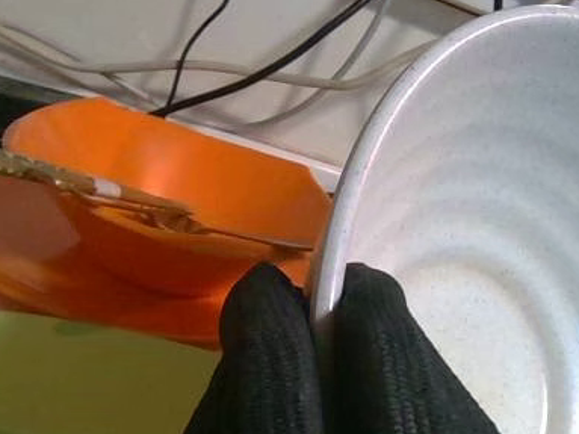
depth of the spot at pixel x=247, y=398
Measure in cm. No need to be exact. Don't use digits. Six centimetres.
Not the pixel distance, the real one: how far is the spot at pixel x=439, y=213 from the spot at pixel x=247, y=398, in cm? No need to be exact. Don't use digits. Eleven centimetres.
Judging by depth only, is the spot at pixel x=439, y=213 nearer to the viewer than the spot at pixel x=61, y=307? Yep.
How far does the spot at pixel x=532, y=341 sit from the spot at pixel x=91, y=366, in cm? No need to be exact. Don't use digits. Seventeen centimetres.
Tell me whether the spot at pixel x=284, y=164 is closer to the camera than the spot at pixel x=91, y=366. Nope.
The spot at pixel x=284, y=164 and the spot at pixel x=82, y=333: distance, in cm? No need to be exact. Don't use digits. Twenty-one centimetres.
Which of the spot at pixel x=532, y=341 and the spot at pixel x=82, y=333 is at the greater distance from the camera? The spot at pixel x=82, y=333.
